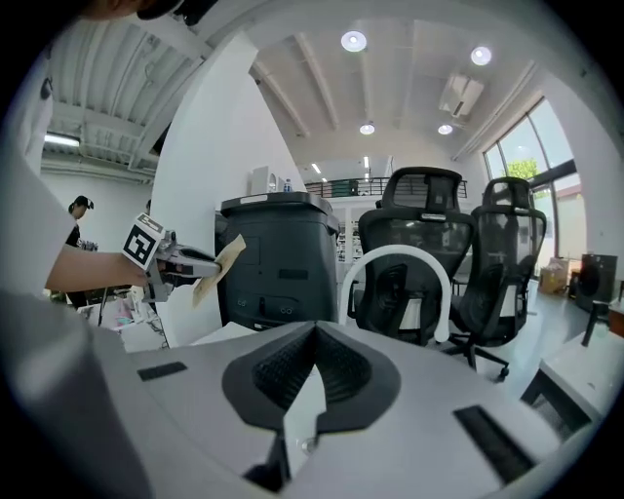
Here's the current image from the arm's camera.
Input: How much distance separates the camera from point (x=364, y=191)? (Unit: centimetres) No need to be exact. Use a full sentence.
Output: Point (x=364, y=191) sits 556 centimetres from the camera.
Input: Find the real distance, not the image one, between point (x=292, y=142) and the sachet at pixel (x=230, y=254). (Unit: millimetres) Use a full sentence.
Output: In the real scene, point (x=292, y=142) and the sachet at pixel (x=230, y=254) are separated by 7118 millimetres, point to point.
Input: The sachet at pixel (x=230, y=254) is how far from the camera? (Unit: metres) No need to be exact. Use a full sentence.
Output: In camera coordinates, the sachet at pixel (x=230, y=254) has a depth of 0.27 metres.
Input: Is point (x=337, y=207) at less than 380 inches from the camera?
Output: yes
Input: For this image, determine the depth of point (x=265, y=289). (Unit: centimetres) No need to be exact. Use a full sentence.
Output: Looking through the camera, point (x=265, y=289) is about 60 centimetres away.
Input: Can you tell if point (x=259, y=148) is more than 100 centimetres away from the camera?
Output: yes
